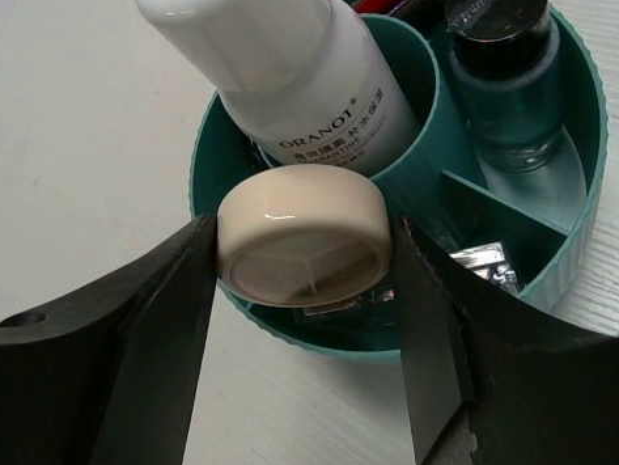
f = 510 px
- If the gripper drifted off the round compact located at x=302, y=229 and ended up over the black cap located at x=497, y=7, which way did it drift, left or right?
- Right
- Pick the item nearer the photo's left edge: the black cap located at x=497, y=7 or the round compact?
- The round compact
- Would you need to add to the teal round divided container located at x=465, y=216's x-coordinate to reach the centre's x?
- No
- Is the strip of image to the left of the teal round divided container located at x=465, y=216 narrower than the strip to its right?
- No
- If a printer prints this photo starting from its bottom edge, which of the black cap located at x=497, y=7 or the round compact gets printed first?
- The round compact
- If fog creeps into the image from the top edge, which of the round compact or the black cap located at x=497, y=7 is swallowed first?
- The black cap
